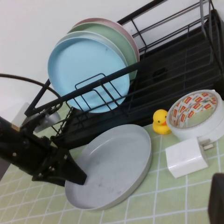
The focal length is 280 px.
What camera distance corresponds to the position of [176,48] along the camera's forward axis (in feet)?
1.372

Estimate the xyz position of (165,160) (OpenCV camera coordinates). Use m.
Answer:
(0.082, 0.075, 0.438)

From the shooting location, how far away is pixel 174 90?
0.519 meters

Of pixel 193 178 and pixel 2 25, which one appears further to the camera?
pixel 2 25

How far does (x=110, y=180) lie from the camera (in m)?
0.479

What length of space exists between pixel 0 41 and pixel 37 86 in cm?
17.4

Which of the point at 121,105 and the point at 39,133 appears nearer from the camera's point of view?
the point at 121,105

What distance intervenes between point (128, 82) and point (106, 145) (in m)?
0.139

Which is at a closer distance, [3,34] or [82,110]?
[82,110]

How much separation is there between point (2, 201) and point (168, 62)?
480 mm

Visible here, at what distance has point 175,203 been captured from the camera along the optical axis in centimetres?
37.6

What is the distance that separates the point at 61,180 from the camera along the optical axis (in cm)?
52.3

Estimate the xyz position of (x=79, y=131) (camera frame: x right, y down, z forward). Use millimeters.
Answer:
(-74, 43, 635)

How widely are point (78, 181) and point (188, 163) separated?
0.215 m

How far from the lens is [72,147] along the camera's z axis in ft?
2.110

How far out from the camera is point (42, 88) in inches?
26.88

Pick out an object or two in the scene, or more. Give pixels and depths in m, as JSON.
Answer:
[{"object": "plate", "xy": [110, 163], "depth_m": 0.509}]

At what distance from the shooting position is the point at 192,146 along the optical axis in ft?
1.285
